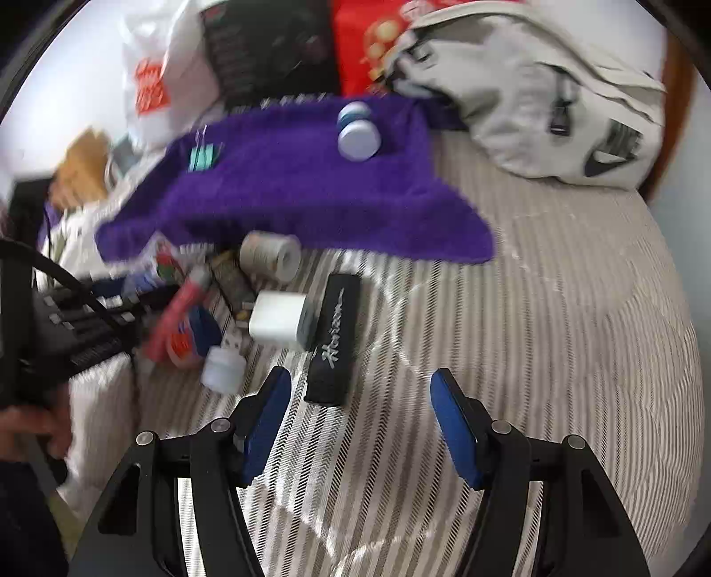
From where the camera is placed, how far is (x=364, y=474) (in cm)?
11.7

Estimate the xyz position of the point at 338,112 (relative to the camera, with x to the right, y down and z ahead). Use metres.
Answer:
(-0.026, -0.224, 0.266)

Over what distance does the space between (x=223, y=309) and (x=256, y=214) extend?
2.72 inches

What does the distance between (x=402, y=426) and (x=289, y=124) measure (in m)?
0.341

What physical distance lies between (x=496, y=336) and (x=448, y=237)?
0.224 ft

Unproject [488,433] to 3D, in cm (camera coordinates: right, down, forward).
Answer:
(3.8, 4.0, 6.9)

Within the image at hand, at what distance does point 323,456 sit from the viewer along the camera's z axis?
123 millimetres

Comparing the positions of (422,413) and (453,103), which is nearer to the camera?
(422,413)

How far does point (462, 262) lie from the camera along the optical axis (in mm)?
174

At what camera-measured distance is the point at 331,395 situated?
0.428 feet

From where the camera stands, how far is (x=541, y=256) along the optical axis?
0.174 m

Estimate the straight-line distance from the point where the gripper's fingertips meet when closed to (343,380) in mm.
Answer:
11

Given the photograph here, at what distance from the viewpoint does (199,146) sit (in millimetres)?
265

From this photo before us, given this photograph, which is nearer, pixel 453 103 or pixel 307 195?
pixel 307 195

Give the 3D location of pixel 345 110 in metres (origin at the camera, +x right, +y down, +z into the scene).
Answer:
(-0.017, -0.204, 0.238)

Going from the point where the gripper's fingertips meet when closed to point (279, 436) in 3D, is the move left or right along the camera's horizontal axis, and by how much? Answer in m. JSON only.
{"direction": "left", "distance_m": 0.045}

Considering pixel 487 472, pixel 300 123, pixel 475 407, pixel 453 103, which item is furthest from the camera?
pixel 300 123

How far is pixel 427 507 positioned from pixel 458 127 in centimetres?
36.1

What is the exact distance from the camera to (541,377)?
5.18 inches

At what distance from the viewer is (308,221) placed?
0.170 meters

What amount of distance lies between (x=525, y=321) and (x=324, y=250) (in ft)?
0.470

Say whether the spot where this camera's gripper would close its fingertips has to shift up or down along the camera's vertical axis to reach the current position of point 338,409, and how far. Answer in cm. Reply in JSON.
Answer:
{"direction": "down", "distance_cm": 2.0}

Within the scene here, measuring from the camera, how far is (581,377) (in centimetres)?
12.7

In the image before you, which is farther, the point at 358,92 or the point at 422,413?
the point at 358,92

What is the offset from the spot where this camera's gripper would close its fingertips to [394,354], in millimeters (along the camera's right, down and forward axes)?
(18, -8, 19)

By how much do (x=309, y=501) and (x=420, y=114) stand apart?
0.324 m

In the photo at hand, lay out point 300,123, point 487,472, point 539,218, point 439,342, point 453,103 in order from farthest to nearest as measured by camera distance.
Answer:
point 300,123 → point 453,103 → point 539,218 → point 439,342 → point 487,472
